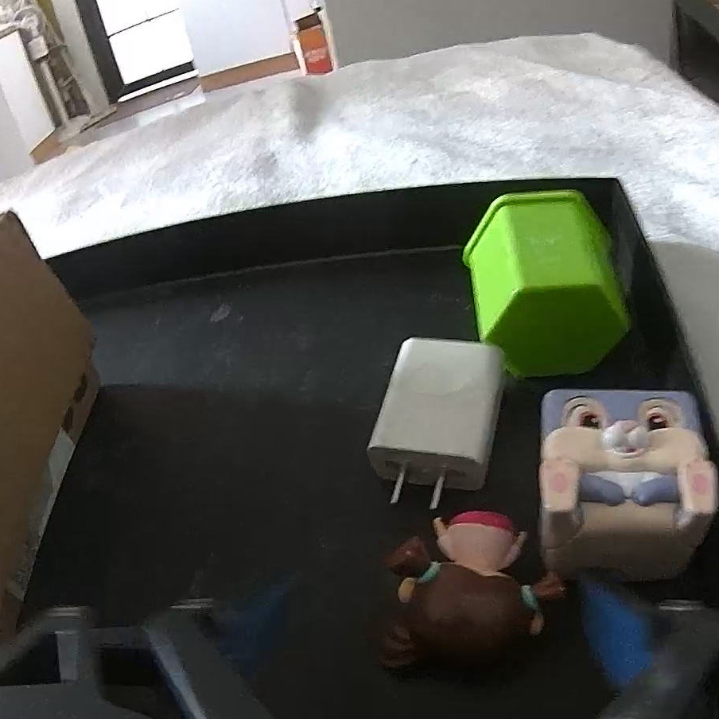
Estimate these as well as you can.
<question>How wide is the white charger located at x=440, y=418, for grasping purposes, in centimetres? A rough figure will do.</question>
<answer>3 centimetres</answer>
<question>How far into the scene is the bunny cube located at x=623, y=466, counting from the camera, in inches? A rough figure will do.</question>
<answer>5 inches</answer>
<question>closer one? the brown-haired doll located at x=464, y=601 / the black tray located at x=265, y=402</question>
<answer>the brown-haired doll</answer>
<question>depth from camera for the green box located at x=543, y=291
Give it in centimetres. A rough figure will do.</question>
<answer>16 centimetres</answer>
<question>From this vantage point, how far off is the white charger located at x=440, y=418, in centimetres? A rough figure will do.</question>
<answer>17 centimetres</answer>
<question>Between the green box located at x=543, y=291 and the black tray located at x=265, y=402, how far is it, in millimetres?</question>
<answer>103 millimetres</answer>
